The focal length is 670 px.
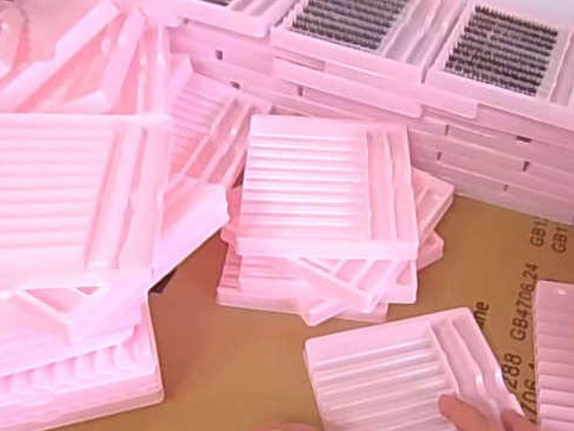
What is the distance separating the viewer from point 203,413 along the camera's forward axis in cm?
45.0

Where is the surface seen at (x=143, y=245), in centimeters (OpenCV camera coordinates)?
(-8.0, 1.7, 38.6)

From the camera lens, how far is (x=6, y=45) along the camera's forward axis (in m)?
0.548

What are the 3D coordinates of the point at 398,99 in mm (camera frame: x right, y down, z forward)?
(92, -96, 551)

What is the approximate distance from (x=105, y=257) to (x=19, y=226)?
73 mm

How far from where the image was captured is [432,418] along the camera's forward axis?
44.6 centimetres

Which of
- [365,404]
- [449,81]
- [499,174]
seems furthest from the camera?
[499,174]

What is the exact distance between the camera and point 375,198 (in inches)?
20.17

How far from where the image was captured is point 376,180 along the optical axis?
1.733 feet

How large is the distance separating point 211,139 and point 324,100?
10.9 centimetres

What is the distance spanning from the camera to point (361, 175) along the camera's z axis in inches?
20.86

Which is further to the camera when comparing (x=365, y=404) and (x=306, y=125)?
(x=306, y=125)

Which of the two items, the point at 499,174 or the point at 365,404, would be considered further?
the point at 499,174

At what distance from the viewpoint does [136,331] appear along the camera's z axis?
430 millimetres

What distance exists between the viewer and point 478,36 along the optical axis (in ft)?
1.870

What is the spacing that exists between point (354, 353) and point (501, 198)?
0.214 m

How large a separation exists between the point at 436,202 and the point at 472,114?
7.6cm

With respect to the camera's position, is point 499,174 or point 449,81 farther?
point 499,174

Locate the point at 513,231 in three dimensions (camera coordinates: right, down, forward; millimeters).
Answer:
(200, 14, 579)

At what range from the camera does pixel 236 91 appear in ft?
2.059

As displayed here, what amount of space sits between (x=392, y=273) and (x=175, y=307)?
0.164m

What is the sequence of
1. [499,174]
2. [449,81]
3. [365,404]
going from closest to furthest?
[365,404]
[449,81]
[499,174]

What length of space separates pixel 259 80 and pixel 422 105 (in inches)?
6.25
